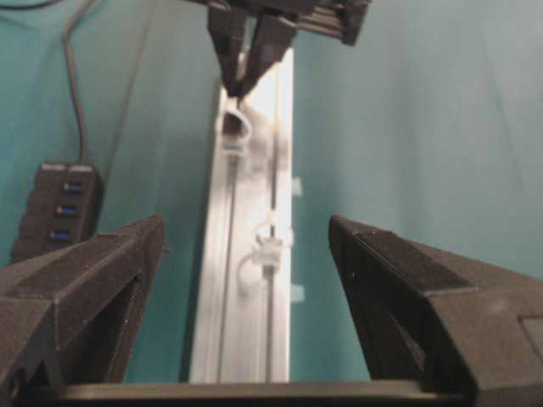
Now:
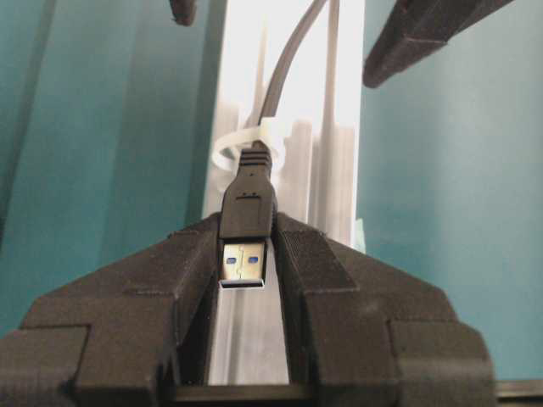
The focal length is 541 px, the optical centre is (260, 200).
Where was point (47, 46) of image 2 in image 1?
[129, 106]
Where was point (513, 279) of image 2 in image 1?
[382, 204]
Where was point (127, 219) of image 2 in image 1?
[172, 181]
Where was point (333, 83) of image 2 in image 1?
[279, 114]
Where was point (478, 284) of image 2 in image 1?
[362, 207]
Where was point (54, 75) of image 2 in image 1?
[133, 119]
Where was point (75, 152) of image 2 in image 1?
[144, 152]
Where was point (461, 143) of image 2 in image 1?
[351, 144]
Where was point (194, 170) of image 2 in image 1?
[208, 159]
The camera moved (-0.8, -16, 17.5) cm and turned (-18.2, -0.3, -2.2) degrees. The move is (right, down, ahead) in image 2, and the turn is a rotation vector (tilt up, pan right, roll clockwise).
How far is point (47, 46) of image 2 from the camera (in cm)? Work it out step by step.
Same point in image 1: (129, 106)
Lens distortion: small
Without the rotation = (129, 106) rotated by (18.2, 0.3, 2.2) degrees = (124, -94)
Shift in y = -94 - 46 = -140 px
Pixels from centre = -94 - 200 = -294 px
Depth = (focal length × move down - pixels from centre × move ahead) / shift = (541 × (-16) - (-294) × 17.5) / (-140) = (-8656 - (-5145)) / (-140) = -3511 / (-140) = 25.1 cm
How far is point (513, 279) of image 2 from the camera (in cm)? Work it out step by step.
Same point in image 1: (382, 204)
Lens distortion: small
Without the rotation = (382, 204) rotated by (18.2, 0.3, 2.2) degrees = (394, 32)
Shift in y = 32 - 279 = -247 px
Pixels from centre = 32 - 200 = -168 px
Depth = (focal length × move down - pixels from centre × move ahead) / shift = (541 × (-16) - (-168) × 17.5) / (-247) = (-8656 - (-2940)) / (-247) = -5716 / (-247) = 23.1 cm
